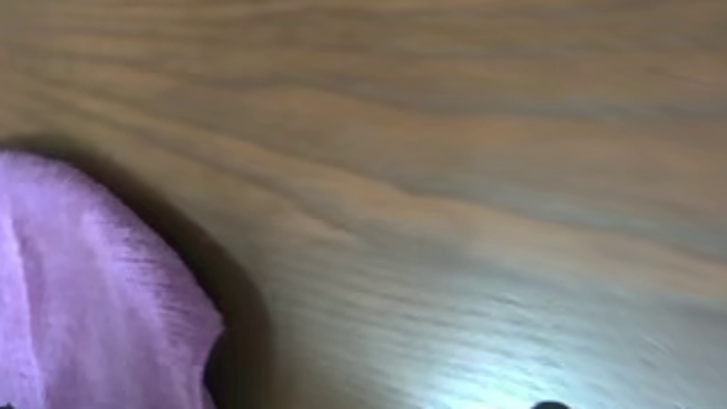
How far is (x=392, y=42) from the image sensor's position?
24.0 cm

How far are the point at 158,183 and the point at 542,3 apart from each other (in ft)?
0.590

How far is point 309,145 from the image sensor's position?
26.3cm

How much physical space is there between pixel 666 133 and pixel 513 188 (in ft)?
0.140

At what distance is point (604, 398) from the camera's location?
0.680ft

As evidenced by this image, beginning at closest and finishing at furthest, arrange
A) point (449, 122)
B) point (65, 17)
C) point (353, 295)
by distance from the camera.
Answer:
point (449, 122), point (353, 295), point (65, 17)

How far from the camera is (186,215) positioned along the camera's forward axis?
0.306 meters

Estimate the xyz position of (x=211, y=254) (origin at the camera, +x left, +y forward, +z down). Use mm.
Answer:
(62, 299, 21)

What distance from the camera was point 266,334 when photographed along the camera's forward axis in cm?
28.2

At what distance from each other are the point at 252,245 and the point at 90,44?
5.51 inches

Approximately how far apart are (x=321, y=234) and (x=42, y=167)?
0.590ft

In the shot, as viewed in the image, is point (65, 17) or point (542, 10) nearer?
point (542, 10)

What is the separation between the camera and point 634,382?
203 mm

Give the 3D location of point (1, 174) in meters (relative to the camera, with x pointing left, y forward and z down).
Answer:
(0.199, 0.385, -0.016)

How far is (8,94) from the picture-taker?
392 mm

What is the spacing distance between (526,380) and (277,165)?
114 mm

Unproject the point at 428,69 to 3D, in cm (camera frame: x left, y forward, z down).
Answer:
(-1.9, 23.2, -4.2)

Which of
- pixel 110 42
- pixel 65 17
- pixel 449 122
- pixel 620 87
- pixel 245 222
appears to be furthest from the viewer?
pixel 65 17

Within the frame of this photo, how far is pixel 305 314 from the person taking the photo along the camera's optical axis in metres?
0.269

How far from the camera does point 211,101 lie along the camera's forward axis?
0.293m

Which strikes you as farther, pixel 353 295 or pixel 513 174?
pixel 353 295

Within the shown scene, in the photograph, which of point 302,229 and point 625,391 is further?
point 302,229

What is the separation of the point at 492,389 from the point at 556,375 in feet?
0.069
